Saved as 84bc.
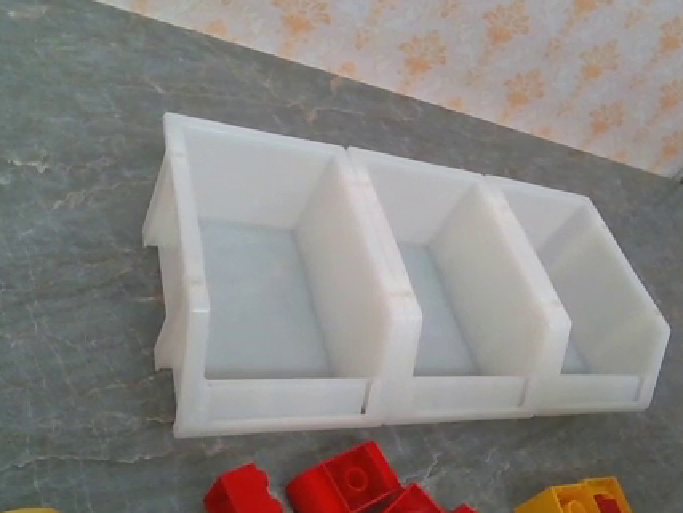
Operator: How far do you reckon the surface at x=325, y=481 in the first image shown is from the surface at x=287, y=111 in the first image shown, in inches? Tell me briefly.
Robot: About 14.0 inches.
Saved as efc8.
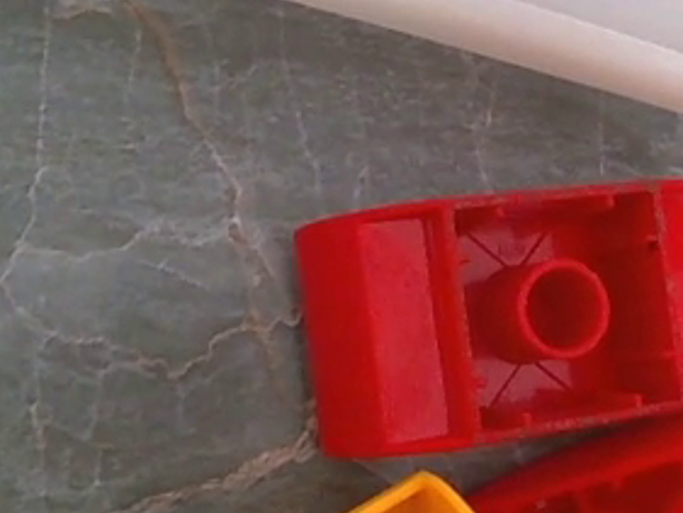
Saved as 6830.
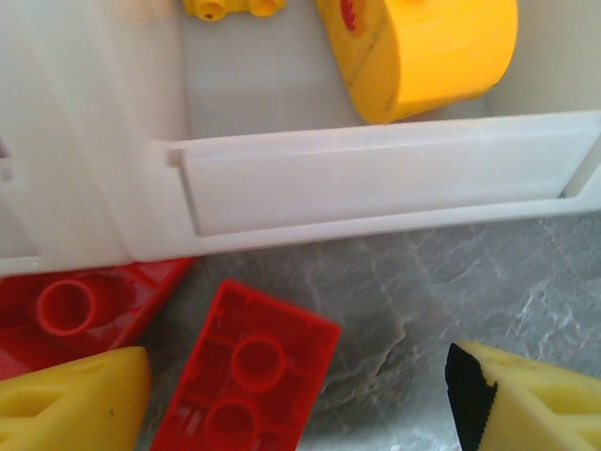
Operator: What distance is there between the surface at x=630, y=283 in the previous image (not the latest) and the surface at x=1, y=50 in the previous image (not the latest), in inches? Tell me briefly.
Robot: I get 3.6 inches.
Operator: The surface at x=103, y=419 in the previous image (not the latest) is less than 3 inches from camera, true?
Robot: No.
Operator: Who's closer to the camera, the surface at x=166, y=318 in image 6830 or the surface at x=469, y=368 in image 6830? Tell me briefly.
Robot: Closer: the surface at x=469, y=368 in image 6830
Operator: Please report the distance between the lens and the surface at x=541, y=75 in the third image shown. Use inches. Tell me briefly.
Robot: Depth: 4.4 inches.
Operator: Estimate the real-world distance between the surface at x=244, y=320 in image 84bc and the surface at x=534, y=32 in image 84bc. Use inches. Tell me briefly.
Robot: About 19.7 inches apart.
